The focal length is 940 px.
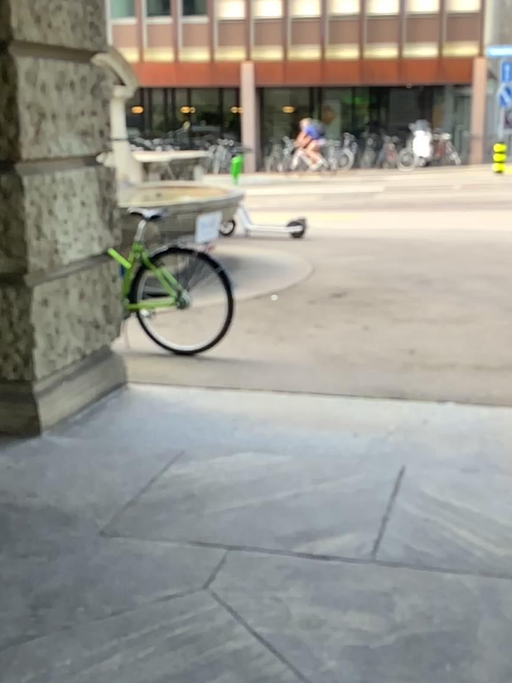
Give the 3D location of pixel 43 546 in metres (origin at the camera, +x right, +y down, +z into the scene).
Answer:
(-0.73, 0.71, 3.31)

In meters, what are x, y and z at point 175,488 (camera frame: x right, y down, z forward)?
(-0.32, 0.59, 3.83)

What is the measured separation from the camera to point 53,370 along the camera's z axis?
4.66 meters

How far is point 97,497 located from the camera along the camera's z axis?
12.3ft

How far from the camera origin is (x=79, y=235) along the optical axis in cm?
481

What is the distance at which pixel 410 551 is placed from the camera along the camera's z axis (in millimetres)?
3240

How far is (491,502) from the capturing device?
363cm

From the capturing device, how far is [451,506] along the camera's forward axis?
3.60 metres

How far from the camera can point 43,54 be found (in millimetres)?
4352

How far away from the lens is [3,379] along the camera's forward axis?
4.59 meters

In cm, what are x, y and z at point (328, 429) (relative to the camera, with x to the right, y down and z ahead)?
(35, 42, 455)

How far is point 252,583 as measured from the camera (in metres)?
3.05
